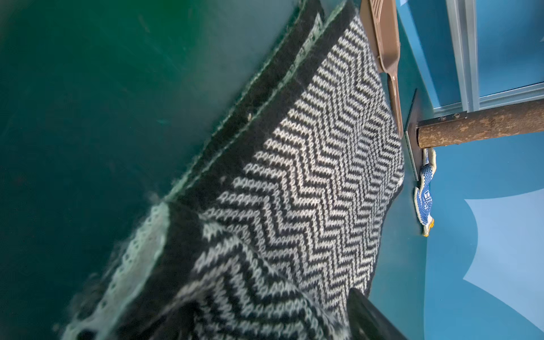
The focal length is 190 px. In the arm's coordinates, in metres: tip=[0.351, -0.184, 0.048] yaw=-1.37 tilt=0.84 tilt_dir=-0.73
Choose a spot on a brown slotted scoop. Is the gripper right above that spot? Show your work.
Brown slotted scoop: at (388, 45)
Spot straight below the gripper: (234, 263)
Gap right in the picture ~ 0.222 m
Gap up in the picture ~ 0.211 m
Picture right, in the arm's axes = (cos(yaw), sin(yaw)) = (cos(-1.37), sin(-1.37)) = (0.199, -0.980)
Picture up, in the arm's axes = (-sin(yaw), cos(yaw)) = (0.980, 0.199)
Move = gap right * picture right + gap up * picture up = 0.222 * (0.199, -0.980) + 0.211 * (0.980, 0.199) = (0.251, -0.176) m
New position = tip + move = (0.351, -0.184) + (0.251, -0.176) = (0.602, -0.360) m
Distance to move = sqrt(0.251**2 + (-0.176)**2) = 0.307 m
Lined up (within 0.02 m)? 0.307 >= 0.02, so no
